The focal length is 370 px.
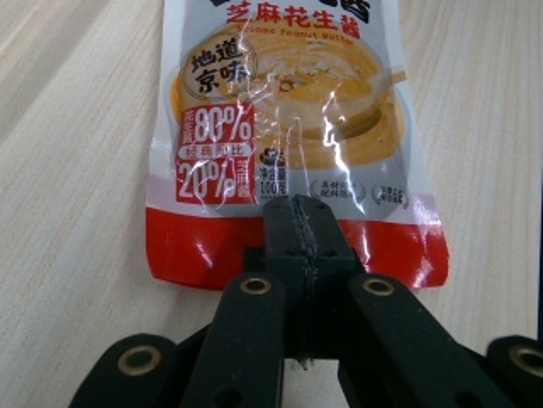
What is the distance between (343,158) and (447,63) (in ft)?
0.257

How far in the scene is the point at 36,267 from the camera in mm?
98

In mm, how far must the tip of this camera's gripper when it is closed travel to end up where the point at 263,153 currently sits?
25

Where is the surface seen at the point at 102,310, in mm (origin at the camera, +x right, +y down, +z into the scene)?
(-46, 29, 98)

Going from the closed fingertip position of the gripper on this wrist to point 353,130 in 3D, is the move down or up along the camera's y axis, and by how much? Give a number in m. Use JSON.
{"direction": "up", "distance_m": 0.030}

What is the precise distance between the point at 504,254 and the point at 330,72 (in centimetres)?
8.7

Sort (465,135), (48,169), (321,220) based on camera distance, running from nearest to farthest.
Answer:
(321,220)
(48,169)
(465,135)

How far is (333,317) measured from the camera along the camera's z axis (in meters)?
0.076

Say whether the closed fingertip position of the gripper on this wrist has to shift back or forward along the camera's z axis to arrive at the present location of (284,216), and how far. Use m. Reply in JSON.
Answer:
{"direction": "back", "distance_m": 0.026}

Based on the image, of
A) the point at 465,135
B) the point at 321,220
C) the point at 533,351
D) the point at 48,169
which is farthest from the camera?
the point at 465,135

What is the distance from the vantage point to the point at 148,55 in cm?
12.5

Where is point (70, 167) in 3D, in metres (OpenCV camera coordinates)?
(-0.060, -0.011, 0.108)

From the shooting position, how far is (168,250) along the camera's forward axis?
102 millimetres

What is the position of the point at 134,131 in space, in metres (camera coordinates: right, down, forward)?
(-0.044, -0.023, 0.116)

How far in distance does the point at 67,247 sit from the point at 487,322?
0.431 ft

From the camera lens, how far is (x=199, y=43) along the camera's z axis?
0.383 ft

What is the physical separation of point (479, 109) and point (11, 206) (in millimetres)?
168

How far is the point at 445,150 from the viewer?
0.138m

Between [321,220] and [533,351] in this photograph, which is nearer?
[533,351]

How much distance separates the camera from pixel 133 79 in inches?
4.79

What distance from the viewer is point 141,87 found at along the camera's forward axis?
0.397 feet

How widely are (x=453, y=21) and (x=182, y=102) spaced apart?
0.417ft

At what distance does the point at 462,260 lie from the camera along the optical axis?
125mm

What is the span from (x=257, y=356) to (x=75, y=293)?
6.9cm

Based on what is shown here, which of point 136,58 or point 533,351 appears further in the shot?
point 136,58

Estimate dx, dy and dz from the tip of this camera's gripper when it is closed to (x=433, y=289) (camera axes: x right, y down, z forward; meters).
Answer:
(0.046, 0.020, 0.006)
